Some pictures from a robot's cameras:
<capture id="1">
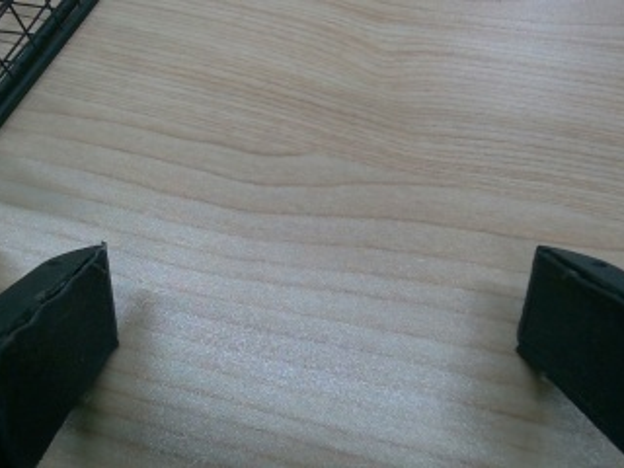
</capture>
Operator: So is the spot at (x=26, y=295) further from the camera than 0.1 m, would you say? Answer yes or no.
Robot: No.
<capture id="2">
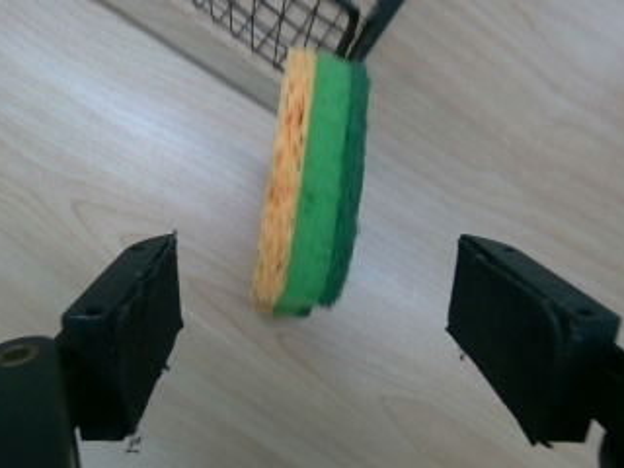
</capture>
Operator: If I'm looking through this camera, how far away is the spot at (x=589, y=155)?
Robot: Around 0.243 m.
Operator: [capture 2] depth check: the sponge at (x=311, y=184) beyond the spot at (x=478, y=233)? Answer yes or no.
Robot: No.
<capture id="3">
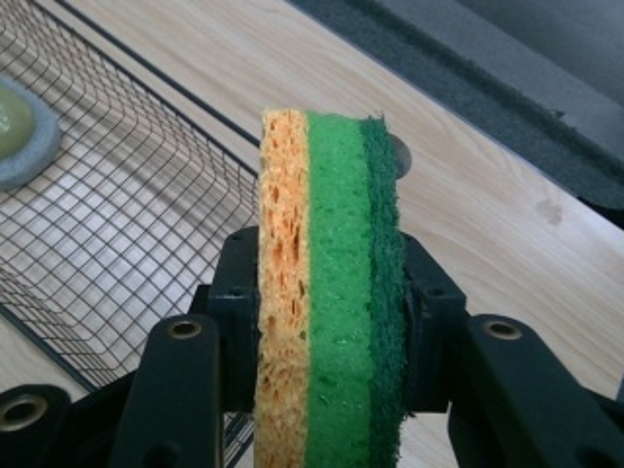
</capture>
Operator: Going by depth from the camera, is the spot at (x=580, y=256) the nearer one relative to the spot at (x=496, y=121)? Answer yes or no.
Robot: Yes.
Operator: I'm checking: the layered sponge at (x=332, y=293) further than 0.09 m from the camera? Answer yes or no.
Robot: No.
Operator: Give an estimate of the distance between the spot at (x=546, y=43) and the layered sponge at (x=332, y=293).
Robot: 1.636 m
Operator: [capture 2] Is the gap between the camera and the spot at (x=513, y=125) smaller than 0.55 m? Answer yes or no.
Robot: Yes.
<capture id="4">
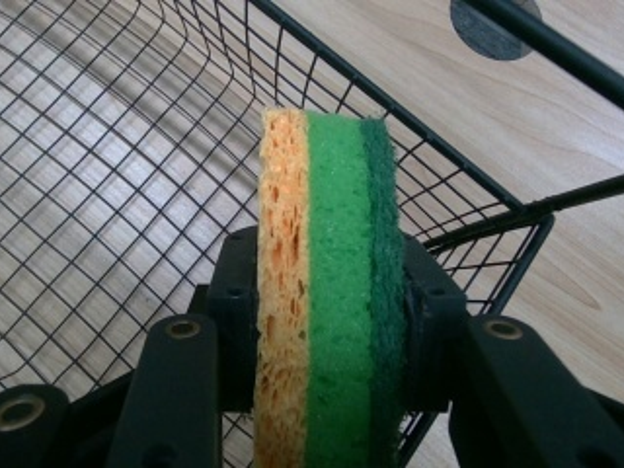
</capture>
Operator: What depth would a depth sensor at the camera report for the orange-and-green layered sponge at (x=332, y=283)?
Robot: It's about 0.073 m away.
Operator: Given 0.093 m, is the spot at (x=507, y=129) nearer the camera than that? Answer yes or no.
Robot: No.
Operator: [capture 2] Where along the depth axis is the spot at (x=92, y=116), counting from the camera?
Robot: It's roughly 0.206 m from the lens.
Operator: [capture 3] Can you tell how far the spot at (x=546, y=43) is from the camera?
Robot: Around 1.396 m.
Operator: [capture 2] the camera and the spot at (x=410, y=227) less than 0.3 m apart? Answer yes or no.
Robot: Yes.
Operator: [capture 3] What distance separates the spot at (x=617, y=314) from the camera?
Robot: 0.361 m from the camera.
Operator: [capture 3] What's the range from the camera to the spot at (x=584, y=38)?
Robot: 1.442 m from the camera.
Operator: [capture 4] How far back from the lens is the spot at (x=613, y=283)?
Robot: Close to 0.201 m.
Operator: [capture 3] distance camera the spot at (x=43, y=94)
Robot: 0.323 m or so.
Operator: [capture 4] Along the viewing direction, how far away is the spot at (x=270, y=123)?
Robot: 0.084 m from the camera.
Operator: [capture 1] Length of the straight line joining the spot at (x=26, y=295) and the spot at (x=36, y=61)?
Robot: My estimate is 0.103 m.
